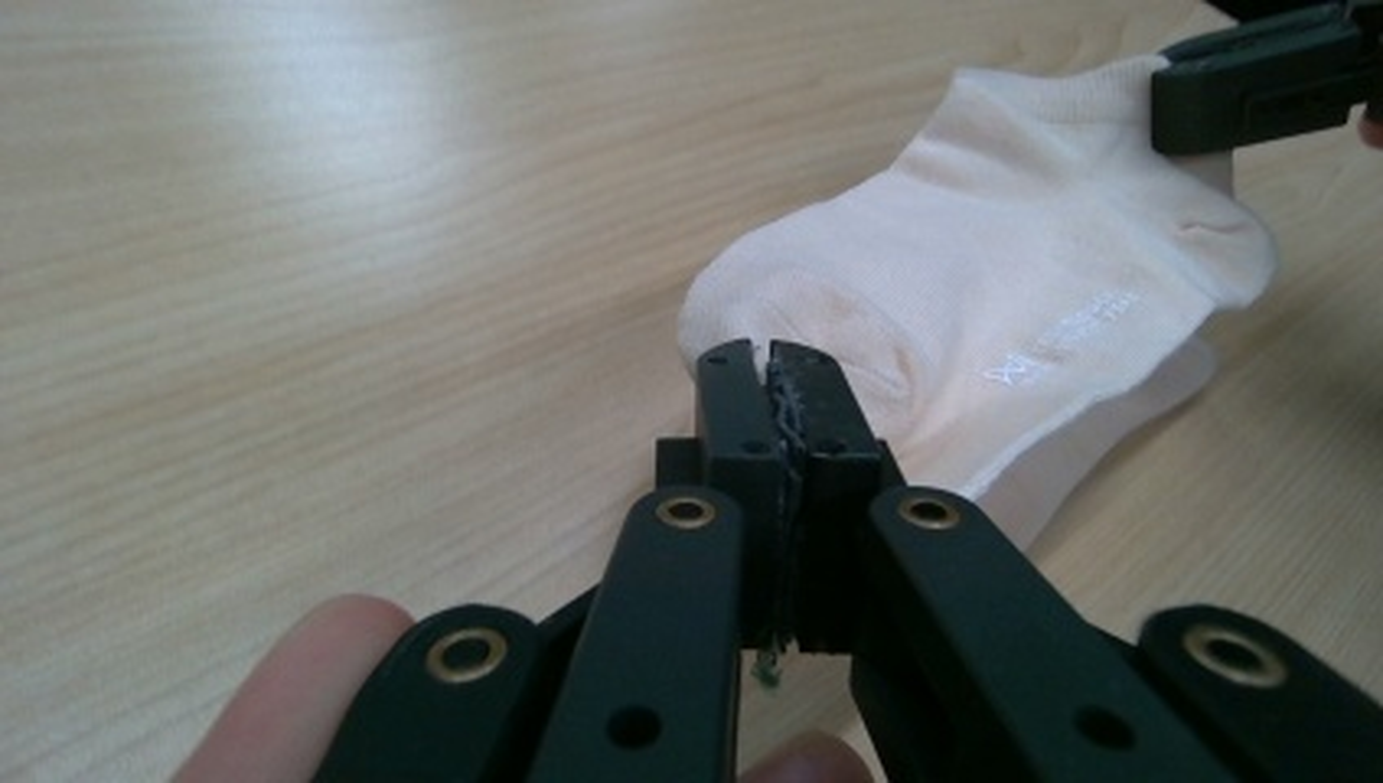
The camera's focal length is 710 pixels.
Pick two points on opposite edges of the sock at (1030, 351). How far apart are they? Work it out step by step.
Actual size ≈ 9.9 cm
Endpoints: (893, 168), (1105, 450)
Size in the image = √((1105 − 893)² + (450 − 168)²) = 353 px
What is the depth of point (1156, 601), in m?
0.171
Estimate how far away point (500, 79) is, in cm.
23.5
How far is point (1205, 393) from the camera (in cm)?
22.1
